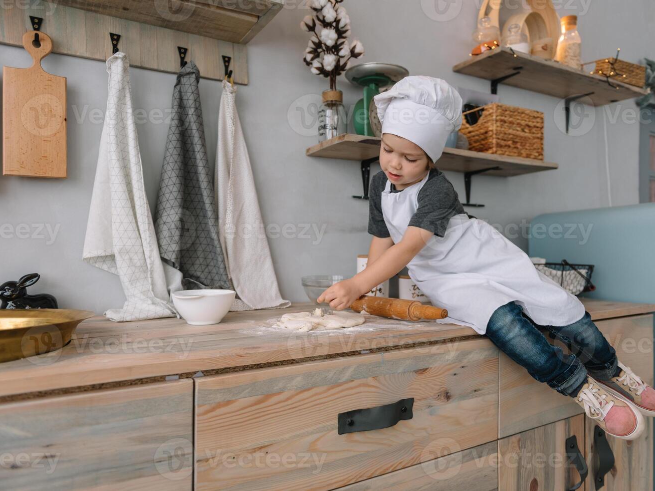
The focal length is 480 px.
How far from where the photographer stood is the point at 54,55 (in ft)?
3.94

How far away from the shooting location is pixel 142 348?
83 centimetres

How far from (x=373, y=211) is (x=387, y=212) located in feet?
0.26

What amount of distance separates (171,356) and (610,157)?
2401mm

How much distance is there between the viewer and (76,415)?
2.25ft

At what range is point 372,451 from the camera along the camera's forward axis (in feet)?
3.06

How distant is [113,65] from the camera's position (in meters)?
1.21

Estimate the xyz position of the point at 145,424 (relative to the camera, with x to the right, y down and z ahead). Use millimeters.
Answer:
(-275, 271, 732)

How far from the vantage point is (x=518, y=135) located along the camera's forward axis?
1.71m

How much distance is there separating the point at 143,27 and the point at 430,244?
962mm

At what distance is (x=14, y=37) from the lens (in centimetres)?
114

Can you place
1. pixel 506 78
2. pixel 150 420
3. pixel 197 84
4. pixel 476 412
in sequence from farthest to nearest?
pixel 506 78 → pixel 197 84 → pixel 476 412 → pixel 150 420

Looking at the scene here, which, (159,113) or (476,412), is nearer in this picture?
(476,412)

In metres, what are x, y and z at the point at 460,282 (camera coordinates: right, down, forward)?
(0.33, 0.09, 1.19)

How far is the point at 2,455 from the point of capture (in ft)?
2.11

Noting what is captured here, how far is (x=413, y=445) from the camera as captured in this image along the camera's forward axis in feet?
3.22

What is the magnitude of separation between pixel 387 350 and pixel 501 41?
58.1 inches

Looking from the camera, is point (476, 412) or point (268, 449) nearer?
point (268, 449)

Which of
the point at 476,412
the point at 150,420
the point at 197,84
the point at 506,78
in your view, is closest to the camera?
the point at 150,420

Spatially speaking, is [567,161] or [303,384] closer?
[303,384]

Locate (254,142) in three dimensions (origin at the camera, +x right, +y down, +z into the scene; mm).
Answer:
(-222, -316, 1473)

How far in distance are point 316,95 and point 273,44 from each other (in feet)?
0.67

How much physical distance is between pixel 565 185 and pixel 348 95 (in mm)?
1238
